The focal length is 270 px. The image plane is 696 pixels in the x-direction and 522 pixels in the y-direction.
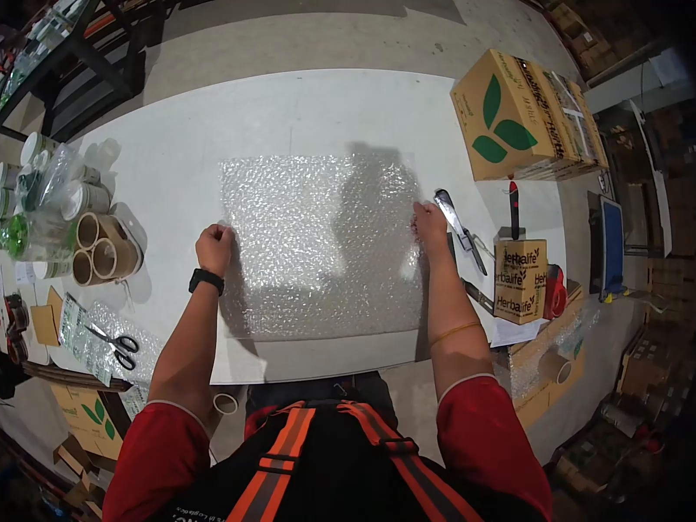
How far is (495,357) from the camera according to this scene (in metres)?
0.762

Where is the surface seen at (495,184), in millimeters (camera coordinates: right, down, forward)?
(403, -207, 626)

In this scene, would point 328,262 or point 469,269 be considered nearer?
point 328,262

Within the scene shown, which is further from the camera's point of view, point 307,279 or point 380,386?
point 380,386

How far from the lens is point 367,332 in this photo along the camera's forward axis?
0.567 metres

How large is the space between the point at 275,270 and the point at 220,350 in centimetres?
23.2

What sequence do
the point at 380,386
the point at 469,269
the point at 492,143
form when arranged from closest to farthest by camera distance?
the point at 492,143 < the point at 469,269 < the point at 380,386

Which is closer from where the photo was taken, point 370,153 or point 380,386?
point 370,153

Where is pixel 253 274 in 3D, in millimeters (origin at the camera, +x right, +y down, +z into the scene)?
(-196, 28, 529)

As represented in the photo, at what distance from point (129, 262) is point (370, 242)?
54.7cm

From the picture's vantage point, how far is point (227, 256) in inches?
18.76

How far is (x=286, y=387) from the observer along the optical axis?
1.811 feet

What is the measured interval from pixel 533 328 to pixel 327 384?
630 mm

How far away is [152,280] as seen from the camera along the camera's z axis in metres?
0.509

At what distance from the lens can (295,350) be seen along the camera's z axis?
1.800 feet

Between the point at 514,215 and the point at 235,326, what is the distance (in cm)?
76.4

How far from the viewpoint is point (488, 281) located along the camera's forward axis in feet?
2.047

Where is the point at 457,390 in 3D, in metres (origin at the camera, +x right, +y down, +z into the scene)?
(0.141, 0.161, 0.287)

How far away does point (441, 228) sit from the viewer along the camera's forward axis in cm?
49.8

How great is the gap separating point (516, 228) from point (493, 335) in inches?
11.73

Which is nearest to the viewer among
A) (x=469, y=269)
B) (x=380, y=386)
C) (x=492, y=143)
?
(x=492, y=143)

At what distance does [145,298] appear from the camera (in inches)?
19.94

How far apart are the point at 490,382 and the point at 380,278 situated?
33.4 centimetres
